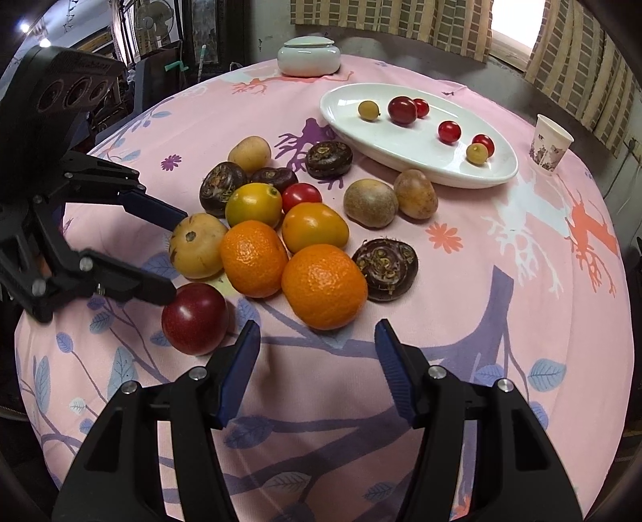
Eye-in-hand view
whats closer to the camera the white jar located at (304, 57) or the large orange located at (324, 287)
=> The large orange.
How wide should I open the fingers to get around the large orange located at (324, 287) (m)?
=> It measures about 0.038 metres.
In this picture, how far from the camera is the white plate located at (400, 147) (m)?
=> About 0.242 metres from the camera.
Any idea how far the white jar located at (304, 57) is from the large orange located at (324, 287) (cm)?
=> Around 49.7 centimetres.
